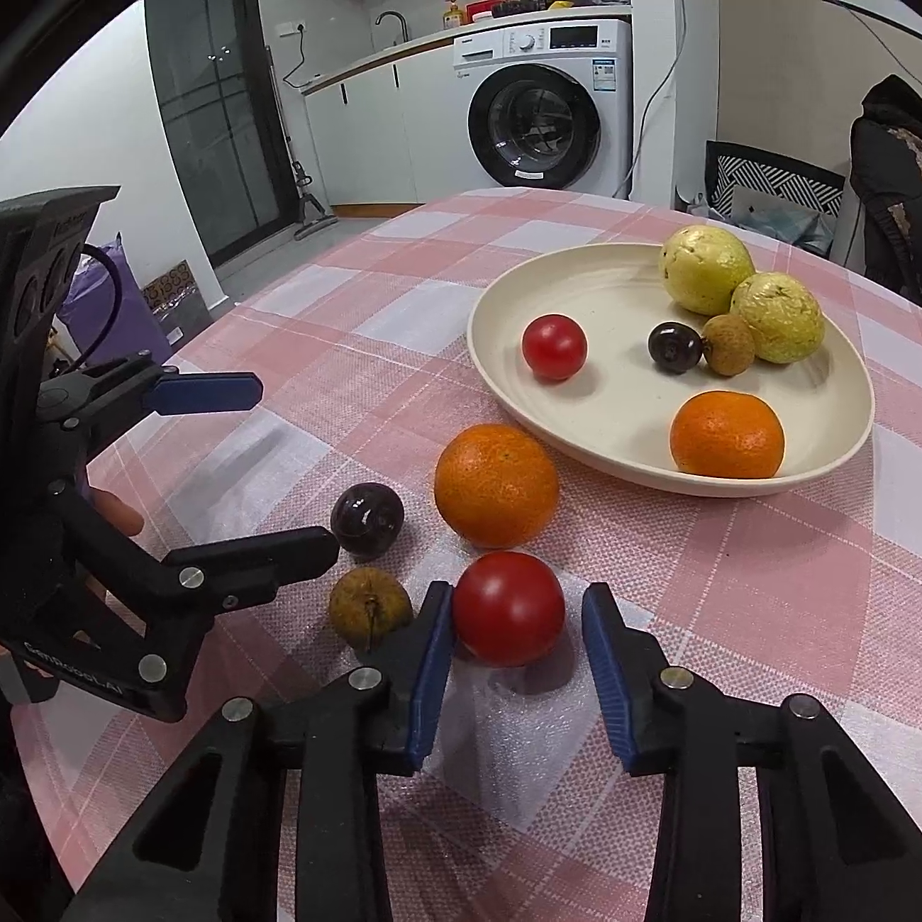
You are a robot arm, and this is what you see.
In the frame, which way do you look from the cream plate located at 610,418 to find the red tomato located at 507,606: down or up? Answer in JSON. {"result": "down"}
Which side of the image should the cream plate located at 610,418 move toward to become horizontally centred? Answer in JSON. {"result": "left"}
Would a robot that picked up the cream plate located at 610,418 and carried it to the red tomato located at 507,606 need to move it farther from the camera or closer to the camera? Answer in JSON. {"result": "closer"}
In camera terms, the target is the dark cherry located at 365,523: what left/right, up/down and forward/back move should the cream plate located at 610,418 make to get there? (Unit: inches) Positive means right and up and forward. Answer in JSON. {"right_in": -3.5, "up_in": -1.6, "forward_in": -1.6}
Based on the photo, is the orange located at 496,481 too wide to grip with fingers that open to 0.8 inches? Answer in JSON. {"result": true}
